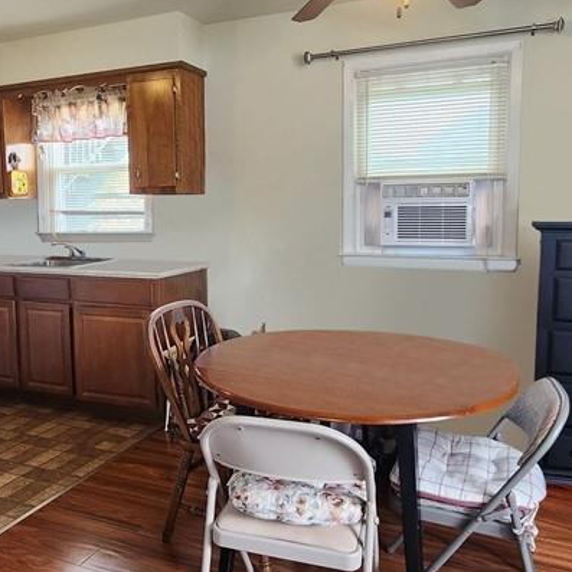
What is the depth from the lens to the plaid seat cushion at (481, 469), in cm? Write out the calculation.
Edge pixels: (417, 464), (545, 481)
Real span across the line of sight: about 38.9 cm
Span in pixels = sqrt((545 - 417)^2 + (481 - 464)^2) = 129 px
Focal length: about 580 px
Distance from the camera = focal length * real span / span in pixels = 580 * 38.9 / 129 = 174.9 cm
